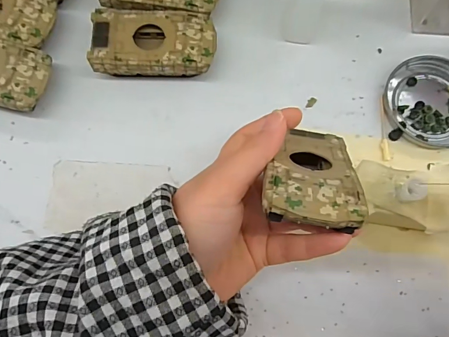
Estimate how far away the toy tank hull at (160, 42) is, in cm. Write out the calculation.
Edge pixels: (91, 41), (216, 47)
Actual span ≈ 10.3 cm
Span in the image = √((216 − 91)² + (47 − 41)²) = 125 px
Focal length ≈ 370 px
Distance = focal length × actual span ÷ span in the image = 370 × 10.3 ÷ 125 = 30.5 cm
